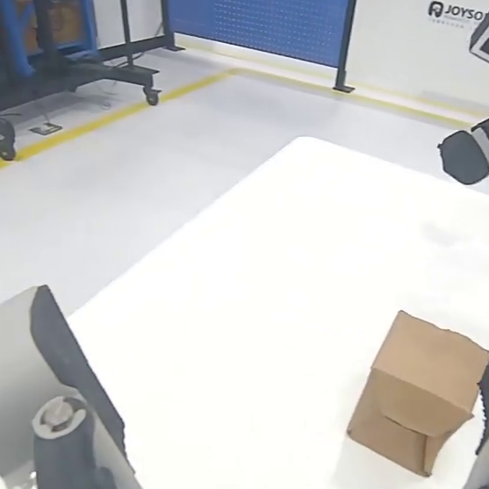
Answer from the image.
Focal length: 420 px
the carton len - 12 centimetres
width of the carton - 7 centimetres
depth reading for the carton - 29 centimetres
